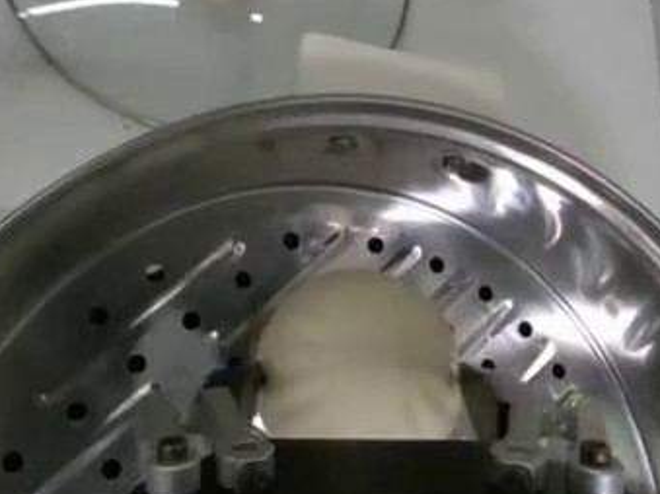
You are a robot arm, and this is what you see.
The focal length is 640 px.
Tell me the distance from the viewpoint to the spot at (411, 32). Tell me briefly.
About 0.456 m.
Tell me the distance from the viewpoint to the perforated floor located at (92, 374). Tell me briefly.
About 0.229 m.
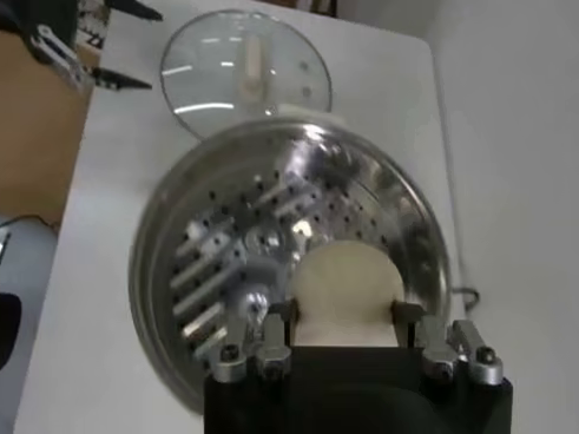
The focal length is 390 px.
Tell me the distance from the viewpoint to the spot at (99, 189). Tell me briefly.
About 0.557 m.
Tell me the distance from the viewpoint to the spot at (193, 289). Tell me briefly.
About 0.393 m.
